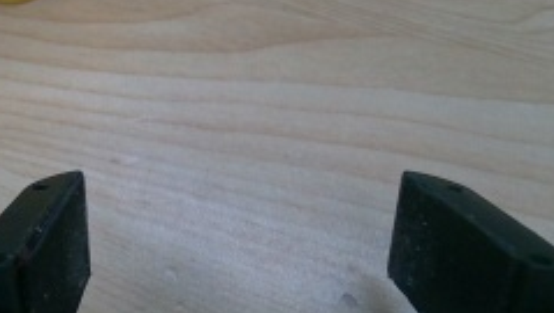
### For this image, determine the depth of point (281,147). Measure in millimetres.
Somewhere near 140 millimetres.

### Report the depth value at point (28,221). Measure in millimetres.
Point (28,221) sits about 74 millimetres away.

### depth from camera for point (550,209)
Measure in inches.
It's 5.1 inches away.

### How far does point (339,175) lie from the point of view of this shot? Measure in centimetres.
It's about 13.5 centimetres away.

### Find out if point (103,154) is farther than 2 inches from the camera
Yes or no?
Yes.

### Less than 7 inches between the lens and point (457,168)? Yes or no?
Yes.

